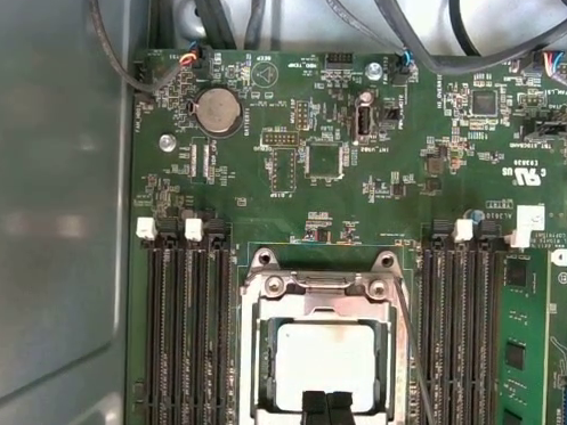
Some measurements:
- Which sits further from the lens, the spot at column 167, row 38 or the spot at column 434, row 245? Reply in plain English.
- In terms of distance to the camera, between the spot at column 434, row 245 and the spot at column 167, row 38 the larger belongs to the spot at column 167, row 38.
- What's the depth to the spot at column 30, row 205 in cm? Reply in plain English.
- From the viewpoint of this photo, the spot at column 30, row 205 is 14.0 centimeters away.
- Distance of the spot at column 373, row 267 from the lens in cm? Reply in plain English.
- From the viewpoint of this photo, the spot at column 373, row 267 is 20.3 centimeters away.
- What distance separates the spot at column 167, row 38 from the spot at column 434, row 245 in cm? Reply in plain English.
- The distance from the spot at column 167, row 38 to the spot at column 434, row 245 is 16.3 centimeters.
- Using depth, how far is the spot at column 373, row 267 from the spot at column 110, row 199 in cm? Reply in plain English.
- The distance separating the spot at column 373, row 267 and the spot at column 110, row 199 is roughly 11.9 centimeters.
